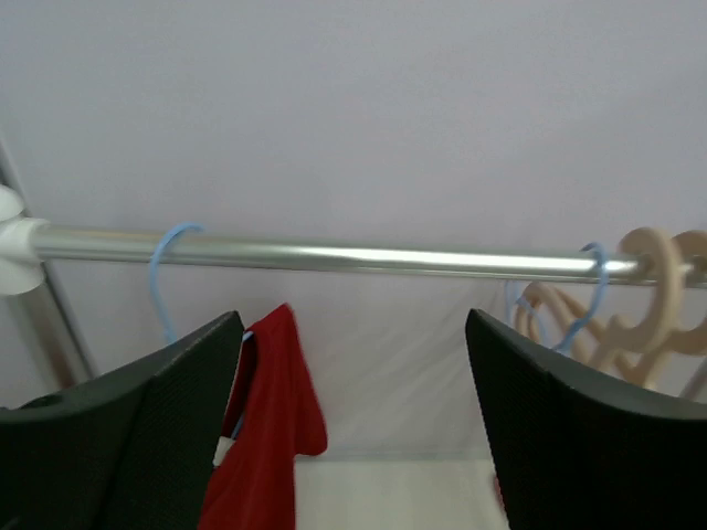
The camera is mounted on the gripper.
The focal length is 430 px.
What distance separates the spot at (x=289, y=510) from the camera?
It's 494 mm away.

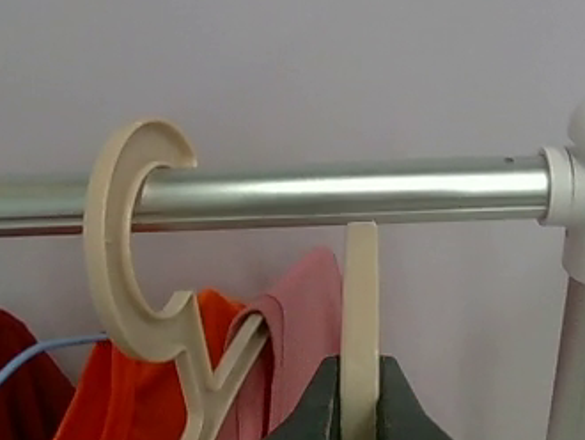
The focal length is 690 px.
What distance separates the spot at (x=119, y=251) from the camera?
It's 222 mm away.

